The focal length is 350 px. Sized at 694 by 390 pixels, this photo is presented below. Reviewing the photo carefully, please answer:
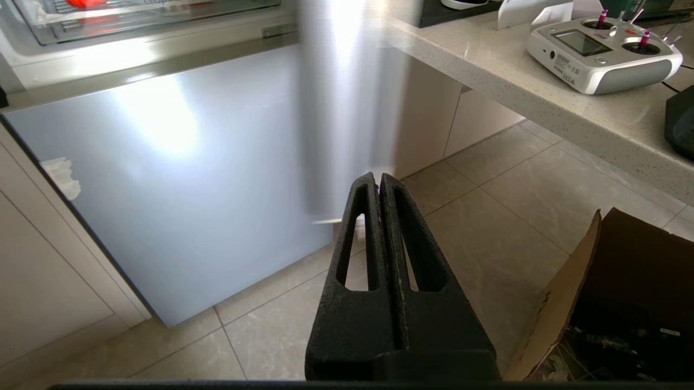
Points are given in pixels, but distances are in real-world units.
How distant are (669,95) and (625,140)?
154 mm

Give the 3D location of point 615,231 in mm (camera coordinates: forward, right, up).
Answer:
(967, 743, -110)

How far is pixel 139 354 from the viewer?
1051mm

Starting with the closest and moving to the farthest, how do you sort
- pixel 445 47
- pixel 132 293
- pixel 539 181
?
pixel 445 47
pixel 132 293
pixel 539 181

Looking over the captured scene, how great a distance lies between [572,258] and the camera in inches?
40.27

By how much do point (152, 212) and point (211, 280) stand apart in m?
0.334

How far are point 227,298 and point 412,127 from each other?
2.891 feet

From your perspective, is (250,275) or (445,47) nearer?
(445,47)

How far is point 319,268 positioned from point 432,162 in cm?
68.9

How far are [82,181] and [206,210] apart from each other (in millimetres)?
270

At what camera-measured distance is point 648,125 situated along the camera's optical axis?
45.0cm

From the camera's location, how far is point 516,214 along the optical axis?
147.2cm

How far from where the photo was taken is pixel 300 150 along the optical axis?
94.8 centimetres

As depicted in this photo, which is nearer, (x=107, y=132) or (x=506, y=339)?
(x=107, y=132)

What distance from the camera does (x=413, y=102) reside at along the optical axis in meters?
1.228

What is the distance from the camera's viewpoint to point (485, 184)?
1594 mm

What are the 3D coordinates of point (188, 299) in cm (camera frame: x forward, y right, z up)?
(104.4, -47.7, -32.2)

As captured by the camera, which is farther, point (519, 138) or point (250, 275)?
point (519, 138)

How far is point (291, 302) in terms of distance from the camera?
1174mm

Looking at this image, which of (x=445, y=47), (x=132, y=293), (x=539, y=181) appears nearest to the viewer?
(x=445, y=47)

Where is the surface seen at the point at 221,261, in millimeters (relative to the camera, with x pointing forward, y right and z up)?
(1026, -370, -204)

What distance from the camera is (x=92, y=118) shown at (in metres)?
0.619

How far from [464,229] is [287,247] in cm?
71.3
